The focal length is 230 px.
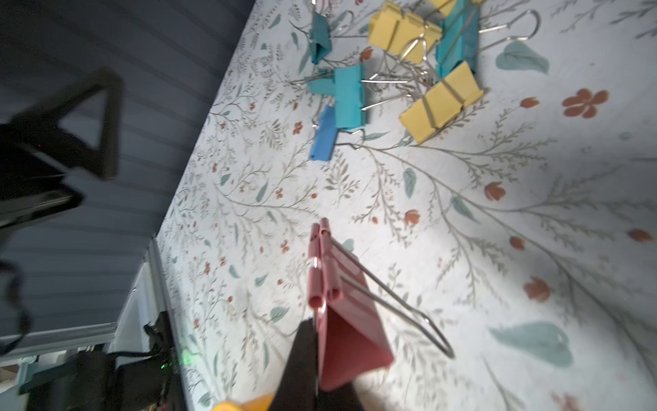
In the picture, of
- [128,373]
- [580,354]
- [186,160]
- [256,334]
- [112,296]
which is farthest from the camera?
[112,296]

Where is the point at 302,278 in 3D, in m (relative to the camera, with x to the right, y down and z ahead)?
(-0.017, 0.074, 0.237)

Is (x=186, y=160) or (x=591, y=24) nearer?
(x=591, y=24)

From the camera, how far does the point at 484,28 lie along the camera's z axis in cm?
16.8

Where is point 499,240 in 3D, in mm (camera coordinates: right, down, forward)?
(110, 22, 140)

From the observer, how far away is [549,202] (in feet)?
0.422

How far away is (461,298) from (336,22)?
29.6 centimetres

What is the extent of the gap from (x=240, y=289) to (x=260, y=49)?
35.6 cm

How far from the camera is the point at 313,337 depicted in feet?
0.257

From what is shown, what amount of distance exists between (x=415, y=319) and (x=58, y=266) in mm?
707

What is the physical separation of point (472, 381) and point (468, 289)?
4.8 cm

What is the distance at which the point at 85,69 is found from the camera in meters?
0.376

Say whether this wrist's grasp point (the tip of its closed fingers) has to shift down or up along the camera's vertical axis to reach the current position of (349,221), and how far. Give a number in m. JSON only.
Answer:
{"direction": "up", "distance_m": 0.033}

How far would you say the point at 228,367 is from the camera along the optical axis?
11.24 inches

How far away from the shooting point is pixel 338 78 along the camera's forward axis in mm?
216

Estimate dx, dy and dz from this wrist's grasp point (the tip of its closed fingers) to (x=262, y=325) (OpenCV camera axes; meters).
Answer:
(-0.064, 0.081, 0.167)

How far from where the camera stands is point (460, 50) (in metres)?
0.161

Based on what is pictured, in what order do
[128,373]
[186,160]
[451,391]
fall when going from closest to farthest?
[451,391]
[128,373]
[186,160]

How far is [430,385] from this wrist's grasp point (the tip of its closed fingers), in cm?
10.9

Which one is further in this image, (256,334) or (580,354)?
(256,334)

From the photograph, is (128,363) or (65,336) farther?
(65,336)

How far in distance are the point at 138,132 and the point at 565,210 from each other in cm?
61.0

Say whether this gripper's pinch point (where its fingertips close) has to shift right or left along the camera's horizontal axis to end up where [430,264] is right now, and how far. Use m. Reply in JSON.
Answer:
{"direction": "right", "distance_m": 0.078}

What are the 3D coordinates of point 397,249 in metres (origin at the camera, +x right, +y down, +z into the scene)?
(0.061, 0.035, 0.179)

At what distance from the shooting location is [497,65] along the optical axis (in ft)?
0.520

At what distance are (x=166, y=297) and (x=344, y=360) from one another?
50.7cm

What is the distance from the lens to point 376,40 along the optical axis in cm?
18.0
